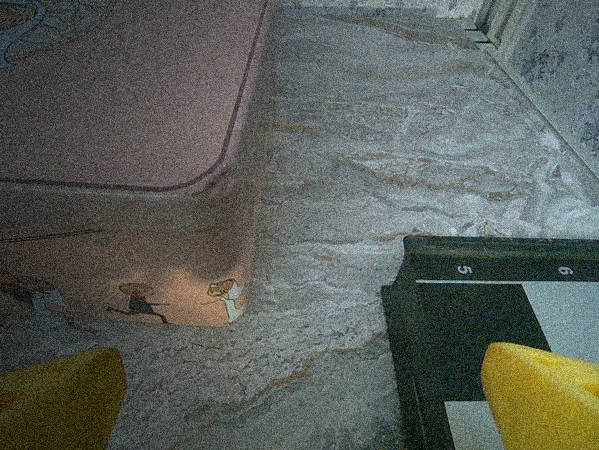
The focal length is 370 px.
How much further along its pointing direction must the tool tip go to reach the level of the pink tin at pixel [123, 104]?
~1.9 in.

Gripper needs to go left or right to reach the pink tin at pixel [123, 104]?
Left.

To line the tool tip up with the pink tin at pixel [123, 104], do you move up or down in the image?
Up.

